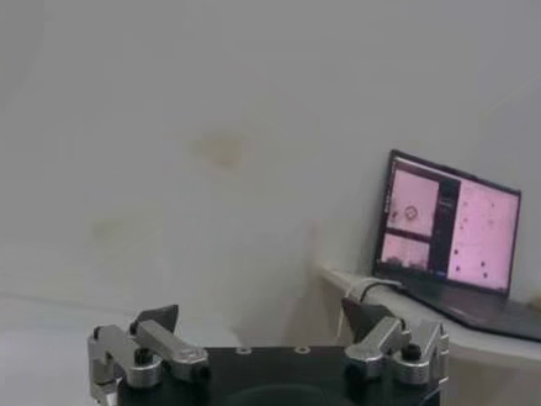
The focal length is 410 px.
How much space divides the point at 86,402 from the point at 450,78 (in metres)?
0.878

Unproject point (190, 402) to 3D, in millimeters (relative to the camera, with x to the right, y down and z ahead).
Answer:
(-27, 68, 134)

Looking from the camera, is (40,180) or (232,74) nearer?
(40,180)

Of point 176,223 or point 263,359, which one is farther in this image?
point 176,223

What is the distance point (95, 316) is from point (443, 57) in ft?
2.752

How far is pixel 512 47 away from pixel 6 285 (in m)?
1.111

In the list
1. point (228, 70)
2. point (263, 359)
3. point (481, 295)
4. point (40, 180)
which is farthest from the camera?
point (481, 295)

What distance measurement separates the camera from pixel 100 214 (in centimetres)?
66.9

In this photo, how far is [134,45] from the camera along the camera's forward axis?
2.202ft

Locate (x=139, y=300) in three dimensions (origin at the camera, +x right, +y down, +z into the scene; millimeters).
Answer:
(-232, 172, 699)

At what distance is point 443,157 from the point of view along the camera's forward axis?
88.8 centimetres

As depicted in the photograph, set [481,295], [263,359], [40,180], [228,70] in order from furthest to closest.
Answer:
[481,295] → [228,70] → [40,180] → [263,359]

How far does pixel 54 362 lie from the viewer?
46.2 cm

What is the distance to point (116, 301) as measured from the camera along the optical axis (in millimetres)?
686

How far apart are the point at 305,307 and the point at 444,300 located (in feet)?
0.837

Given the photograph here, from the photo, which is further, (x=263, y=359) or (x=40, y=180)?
(x=40, y=180)

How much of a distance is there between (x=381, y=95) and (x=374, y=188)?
0.603ft

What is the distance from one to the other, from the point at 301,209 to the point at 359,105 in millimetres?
234

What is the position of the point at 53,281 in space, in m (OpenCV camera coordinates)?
(-0.363, 0.132, 0.651)

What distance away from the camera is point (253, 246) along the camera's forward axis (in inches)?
29.93

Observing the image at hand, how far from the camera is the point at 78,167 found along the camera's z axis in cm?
65.3

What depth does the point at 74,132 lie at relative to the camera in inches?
25.51

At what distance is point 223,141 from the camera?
2.394 feet
